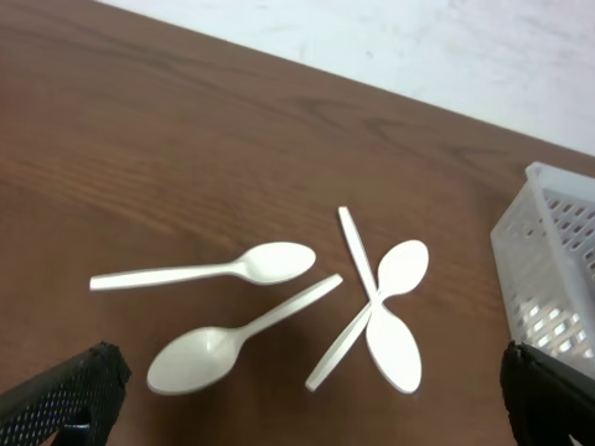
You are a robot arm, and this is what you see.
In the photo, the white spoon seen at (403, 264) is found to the right of the gripper.
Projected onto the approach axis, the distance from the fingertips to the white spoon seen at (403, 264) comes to twenty-four centimetres.
